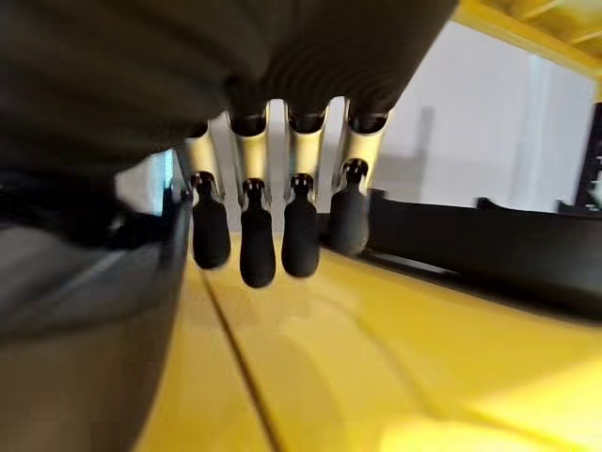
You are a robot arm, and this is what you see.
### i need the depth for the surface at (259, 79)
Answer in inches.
2.7 in

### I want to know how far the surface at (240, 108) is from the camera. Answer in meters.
0.085 m

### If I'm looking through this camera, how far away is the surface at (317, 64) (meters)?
0.068 m

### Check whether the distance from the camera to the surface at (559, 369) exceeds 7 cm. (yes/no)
yes

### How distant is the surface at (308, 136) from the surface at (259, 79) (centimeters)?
3.9 cm

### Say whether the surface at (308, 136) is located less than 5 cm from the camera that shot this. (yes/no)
no

